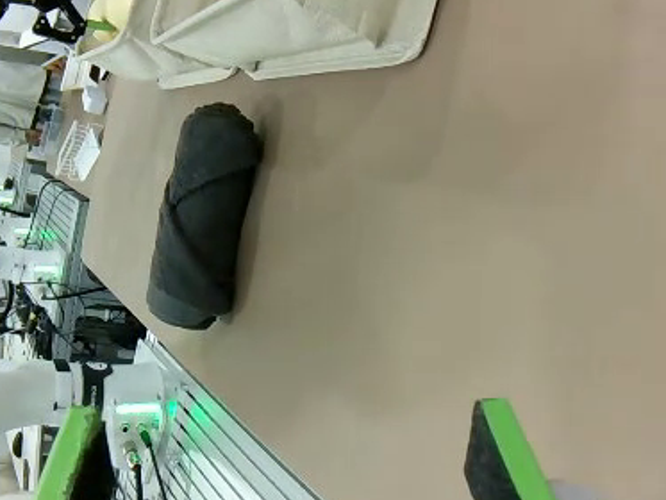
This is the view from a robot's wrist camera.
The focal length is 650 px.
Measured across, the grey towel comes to 79 mm.
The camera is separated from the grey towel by 580 mm.
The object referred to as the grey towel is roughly 210 mm long.
